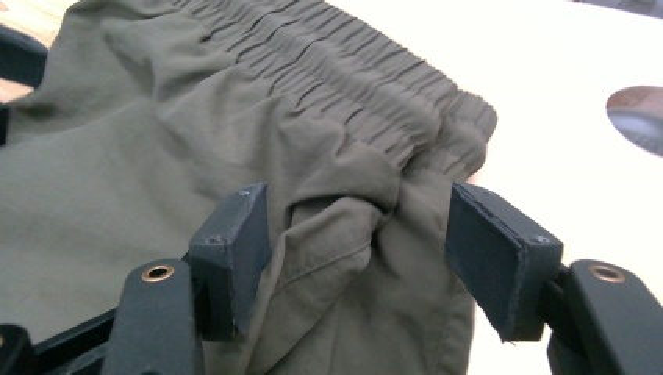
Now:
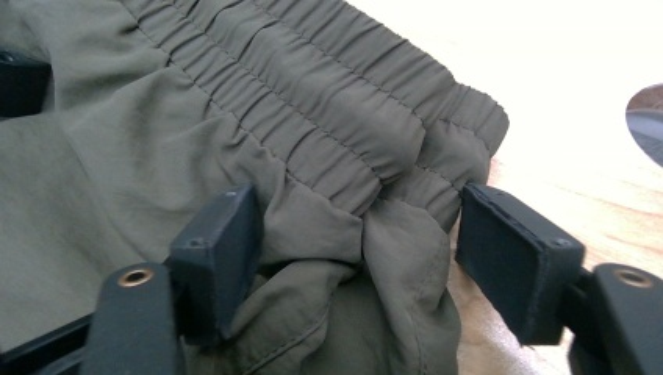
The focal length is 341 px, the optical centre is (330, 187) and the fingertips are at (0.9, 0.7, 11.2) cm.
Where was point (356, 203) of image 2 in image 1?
[399, 159]
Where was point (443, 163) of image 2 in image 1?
[452, 144]
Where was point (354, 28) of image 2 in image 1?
[387, 49]
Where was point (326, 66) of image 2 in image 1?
[368, 70]
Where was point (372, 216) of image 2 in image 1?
[404, 178]
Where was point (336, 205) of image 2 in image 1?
[387, 158]
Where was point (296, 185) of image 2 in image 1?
[354, 142]
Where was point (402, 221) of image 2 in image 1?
[428, 182]
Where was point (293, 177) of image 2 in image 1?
[350, 137]
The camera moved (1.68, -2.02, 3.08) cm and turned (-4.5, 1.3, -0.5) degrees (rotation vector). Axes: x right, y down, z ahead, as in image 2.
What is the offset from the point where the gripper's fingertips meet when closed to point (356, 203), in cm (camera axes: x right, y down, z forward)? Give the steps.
Match in image 1: (399, 159)
Lens distortion: small
Corrected for the turn = (399, 159) rotated by (4.5, -1.3, 0.5) degrees = (392, 133)
Disparity in y = 133 - 203 = -70 px
Pixels from centre = 133 - 187 = -54 px
Depth = (focal length * move down - pixels from centre * move ahead) / disparity = (341 * (-2.02) - (-54) * 3.08) / (-70) = (-688.82 - (-166.32)) / (-70) = -522.5 / (-70) = 7.5 cm
Right of the camera = (x - centre x) * depth / focal length = (356 - 330) * 7.5 / 341 = 0.6 cm
Down from the camera = (y - centre y) * depth / focal length = (203 - 187) * 7.5 / 341 = 0.4 cm
From the fingertips = (right, down, depth) - fingertips = (0.6, 0.4, 7.5) - (0.9, 0.7, 11.2) = (-0.3, -0.3, -3.7) cm
Between the fingers? maybe
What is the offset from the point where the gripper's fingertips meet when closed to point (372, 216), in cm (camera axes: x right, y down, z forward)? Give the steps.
Match in image 1: (404, 178)
Lens distortion: small
Corrected for the turn = (404, 178) rotated by (4.5, -1.3, 0.5) degrees = (396, 152)
Disparity in y = 152 - 216 = -64 px
Pixels from centre = 152 - 187 = -35 px
Depth = (focal length * move down - pixels from centre * move ahead) / disparity = (341 * (-2.02) - (-35) * 3.08) / (-64) = (-688.82 - (-107.8)) / (-64) = -581.02 / (-64) = 9.1 cm
Right of the camera = (x - centre x) * depth / focal length = (372 - 330) * 9.1 / 341 = 1.1 cm
Down from the camera = (y - centre y) * depth / focal length = (216 - 187) * 9.1 / 341 = 0.8 cm
From the fingertips = (right, down, depth) - fingertips = (1.1, 0.8, 9.1) - (0.9, 0.7, 11.2) = (0.2, 0.1, -2.1) cm
Between the fingers? yes
